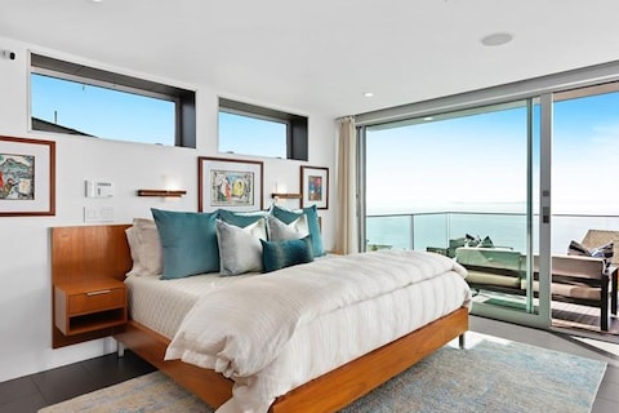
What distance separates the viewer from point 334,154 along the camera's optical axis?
5591 millimetres

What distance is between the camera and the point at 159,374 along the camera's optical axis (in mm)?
2895

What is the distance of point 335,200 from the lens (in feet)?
18.3

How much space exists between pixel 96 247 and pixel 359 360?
246 centimetres

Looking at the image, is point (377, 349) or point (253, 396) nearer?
point (253, 396)

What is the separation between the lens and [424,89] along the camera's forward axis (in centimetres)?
408

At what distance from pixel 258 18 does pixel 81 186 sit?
2.04 metres

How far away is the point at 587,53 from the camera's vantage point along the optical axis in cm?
300

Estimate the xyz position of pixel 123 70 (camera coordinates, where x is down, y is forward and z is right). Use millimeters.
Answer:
(-1242, 3607, -1687)

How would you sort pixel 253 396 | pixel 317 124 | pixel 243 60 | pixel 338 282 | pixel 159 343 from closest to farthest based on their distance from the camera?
pixel 253 396
pixel 338 282
pixel 159 343
pixel 243 60
pixel 317 124

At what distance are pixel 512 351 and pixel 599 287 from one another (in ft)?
4.99

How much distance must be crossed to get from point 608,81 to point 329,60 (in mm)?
2651

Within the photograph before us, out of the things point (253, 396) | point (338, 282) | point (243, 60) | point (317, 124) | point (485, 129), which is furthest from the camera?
point (317, 124)

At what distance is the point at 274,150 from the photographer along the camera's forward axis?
5028mm

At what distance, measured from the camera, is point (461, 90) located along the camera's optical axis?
4.08m

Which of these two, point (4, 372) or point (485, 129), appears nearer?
point (4, 372)

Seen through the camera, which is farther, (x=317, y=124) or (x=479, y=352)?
(x=317, y=124)

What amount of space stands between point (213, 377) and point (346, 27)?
241cm

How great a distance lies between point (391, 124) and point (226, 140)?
2286mm

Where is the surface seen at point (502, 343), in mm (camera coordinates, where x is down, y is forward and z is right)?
(1265, 3280, 1779)

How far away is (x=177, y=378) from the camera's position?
241 cm

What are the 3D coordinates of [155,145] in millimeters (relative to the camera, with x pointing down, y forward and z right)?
(-587, 3763, -1469)

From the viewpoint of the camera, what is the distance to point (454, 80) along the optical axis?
3.74 m
